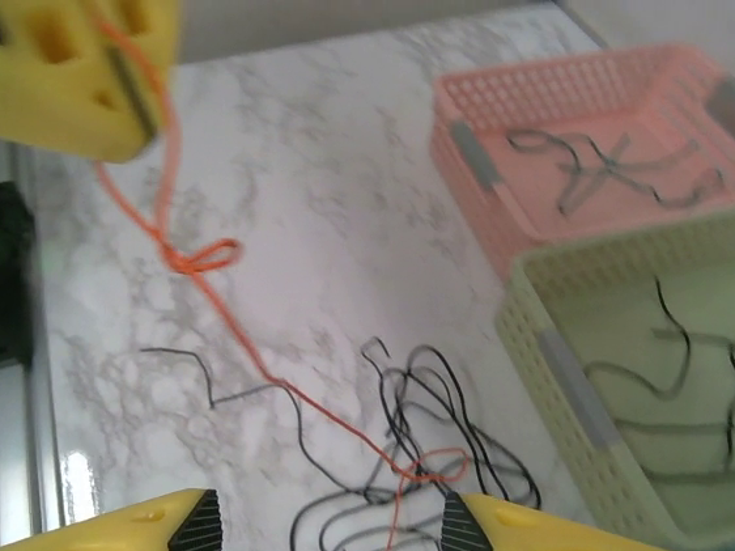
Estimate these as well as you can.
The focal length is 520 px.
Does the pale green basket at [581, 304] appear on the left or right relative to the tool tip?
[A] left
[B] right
[B] right
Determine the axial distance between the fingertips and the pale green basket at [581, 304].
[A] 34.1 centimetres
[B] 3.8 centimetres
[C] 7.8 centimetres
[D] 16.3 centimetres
[A] 34.1 centimetres
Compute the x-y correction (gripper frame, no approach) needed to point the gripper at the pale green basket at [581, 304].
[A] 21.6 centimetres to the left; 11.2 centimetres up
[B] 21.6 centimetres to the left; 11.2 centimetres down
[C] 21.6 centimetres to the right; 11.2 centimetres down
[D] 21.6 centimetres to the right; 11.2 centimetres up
[C] 21.6 centimetres to the right; 11.2 centimetres down
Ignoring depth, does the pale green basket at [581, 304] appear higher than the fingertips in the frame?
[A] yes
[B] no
[A] yes
